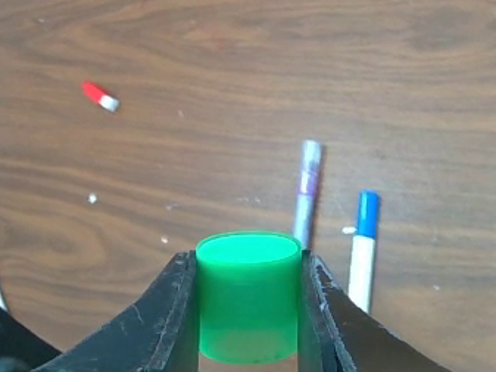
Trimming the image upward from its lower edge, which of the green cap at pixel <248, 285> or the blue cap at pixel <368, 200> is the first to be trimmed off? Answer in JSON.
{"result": "the green cap"}
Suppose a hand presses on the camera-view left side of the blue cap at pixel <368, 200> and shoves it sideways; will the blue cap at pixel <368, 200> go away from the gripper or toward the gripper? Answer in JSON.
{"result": "away from the gripper"}
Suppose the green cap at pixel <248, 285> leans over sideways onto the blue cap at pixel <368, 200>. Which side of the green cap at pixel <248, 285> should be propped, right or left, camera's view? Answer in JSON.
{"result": "right"}
